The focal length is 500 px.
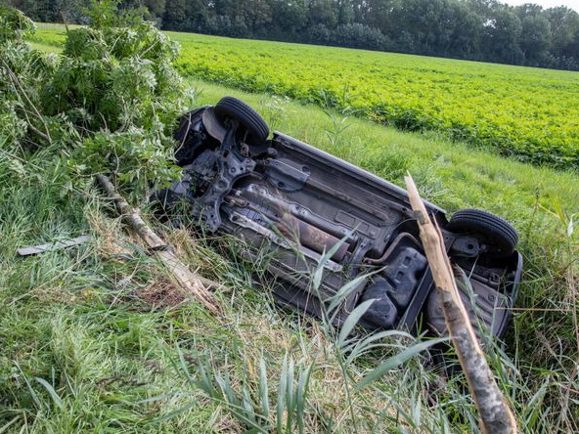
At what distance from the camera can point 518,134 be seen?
418 inches

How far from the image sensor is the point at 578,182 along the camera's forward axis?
771 centimetres

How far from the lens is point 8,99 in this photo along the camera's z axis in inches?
195

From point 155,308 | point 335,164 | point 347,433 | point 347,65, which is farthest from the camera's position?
point 347,65

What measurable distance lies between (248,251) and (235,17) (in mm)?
63363

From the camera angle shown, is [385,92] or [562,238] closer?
[562,238]

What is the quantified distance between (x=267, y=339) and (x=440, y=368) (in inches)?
56.3

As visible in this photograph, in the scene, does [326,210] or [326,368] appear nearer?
[326,368]

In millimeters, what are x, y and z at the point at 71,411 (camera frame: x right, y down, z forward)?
(-993, 886, 2221)

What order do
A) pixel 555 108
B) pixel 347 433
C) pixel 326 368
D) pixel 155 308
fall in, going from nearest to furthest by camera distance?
pixel 347 433
pixel 326 368
pixel 155 308
pixel 555 108

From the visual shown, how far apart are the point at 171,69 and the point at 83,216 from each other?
2.10 metres

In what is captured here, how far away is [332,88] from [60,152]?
31.8 feet

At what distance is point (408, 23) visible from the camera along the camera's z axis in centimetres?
7408

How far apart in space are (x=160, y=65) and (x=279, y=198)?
2077 millimetres

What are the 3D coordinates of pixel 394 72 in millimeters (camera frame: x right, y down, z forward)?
(5154, -7102, 24932)

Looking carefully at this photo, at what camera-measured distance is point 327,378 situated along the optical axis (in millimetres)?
2771

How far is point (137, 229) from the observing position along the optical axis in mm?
4250

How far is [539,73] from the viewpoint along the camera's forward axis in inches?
1699

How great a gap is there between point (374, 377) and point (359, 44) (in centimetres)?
7127

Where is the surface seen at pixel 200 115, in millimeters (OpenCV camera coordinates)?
(-899, -1025, 5021)

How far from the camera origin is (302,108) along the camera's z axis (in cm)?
1029

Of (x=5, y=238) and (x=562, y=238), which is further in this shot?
(x=562, y=238)

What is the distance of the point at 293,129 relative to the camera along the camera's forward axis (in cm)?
739
